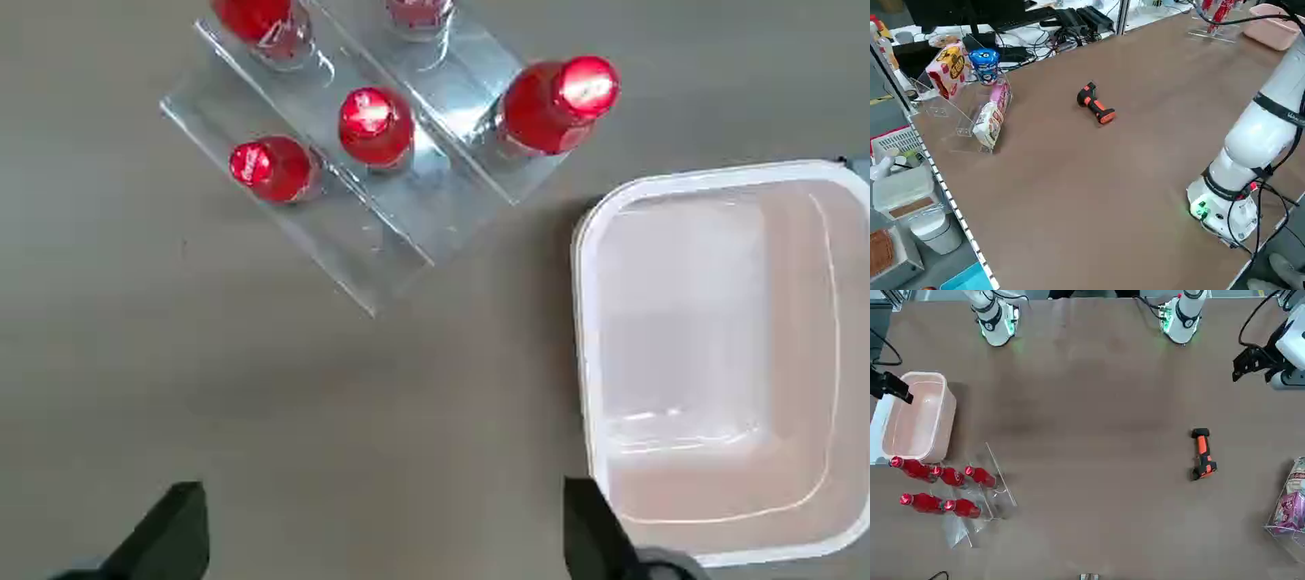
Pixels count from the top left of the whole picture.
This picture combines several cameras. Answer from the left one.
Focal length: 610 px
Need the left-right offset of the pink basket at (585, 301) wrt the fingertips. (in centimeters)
Right by 13.3 centimeters
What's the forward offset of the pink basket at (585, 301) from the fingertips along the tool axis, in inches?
12.5 inches
